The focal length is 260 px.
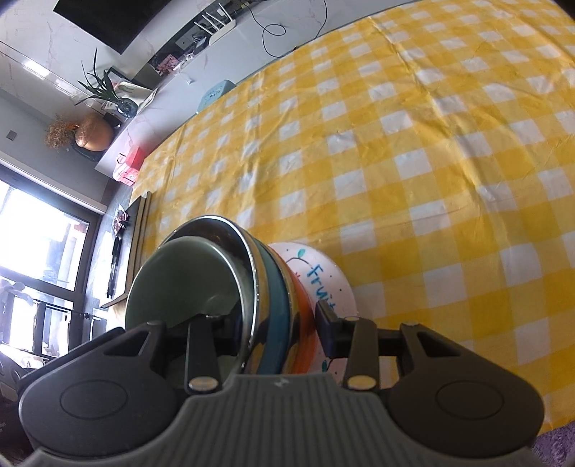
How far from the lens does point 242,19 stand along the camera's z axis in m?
1.113

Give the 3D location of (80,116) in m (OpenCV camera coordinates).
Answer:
(-1.805, -1.113, 1.687)

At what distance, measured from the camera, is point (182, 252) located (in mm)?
161

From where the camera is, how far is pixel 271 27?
1127 mm

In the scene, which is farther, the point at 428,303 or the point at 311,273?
the point at 311,273

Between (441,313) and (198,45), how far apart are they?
1839 millimetres

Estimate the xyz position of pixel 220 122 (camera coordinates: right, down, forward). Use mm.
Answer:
(-119, -226, 465)

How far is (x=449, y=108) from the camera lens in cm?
21.4

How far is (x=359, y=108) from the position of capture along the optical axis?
0.926ft

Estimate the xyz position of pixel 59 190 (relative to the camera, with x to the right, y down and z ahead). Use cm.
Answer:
(-209.4, -47.9, 183.1)

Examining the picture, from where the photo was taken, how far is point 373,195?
0.237 metres

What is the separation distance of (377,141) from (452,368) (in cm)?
24.7

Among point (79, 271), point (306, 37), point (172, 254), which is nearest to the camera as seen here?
point (172, 254)

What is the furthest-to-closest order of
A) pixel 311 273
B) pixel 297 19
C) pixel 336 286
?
1. pixel 297 19
2. pixel 311 273
3. pixel 336 286

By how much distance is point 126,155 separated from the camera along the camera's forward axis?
1924mm

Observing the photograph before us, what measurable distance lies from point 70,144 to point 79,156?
0.748 feet

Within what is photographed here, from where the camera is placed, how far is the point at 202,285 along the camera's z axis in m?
0.173

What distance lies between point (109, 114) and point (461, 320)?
2.555 m

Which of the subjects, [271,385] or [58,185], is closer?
[271,385]

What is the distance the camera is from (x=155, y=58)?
145.7 centimetres

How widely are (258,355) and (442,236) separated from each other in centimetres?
16.8

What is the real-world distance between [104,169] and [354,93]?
8.289 feet

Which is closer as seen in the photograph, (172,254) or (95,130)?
(172,254)
